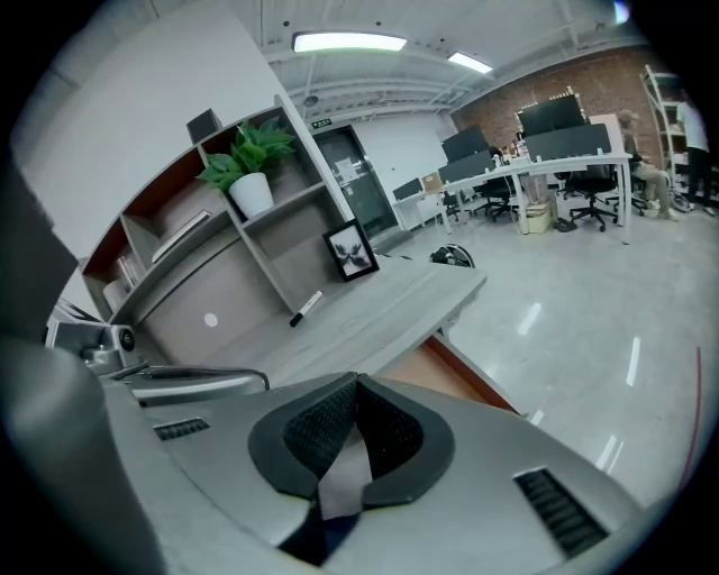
<question>Depth estimate for the surface at x=307, y=227, please. [inches]</question>
<answer>around 21.1 inches</answer>
<question>What is the depth value of the surface at x=411, y=165? [inches]</question>
<answer>around 121.3 inches</answer>
<question>Can you tell how far the surface at x=290, y=348 is from the camera? [inches]</question>
<answer>around 12.2 inches</answer>
<question>please estimate depth for the surface at x=436, y=281
[inches]</question>
<answer>around 11.1 inches</answer>
<question>Depth ordering question: the surface at x=357, y=343 in front of the surface at x=354, y=140 relative to the camera? Write 1 for yes and 0 for no.</question>
<answer>1</answer>
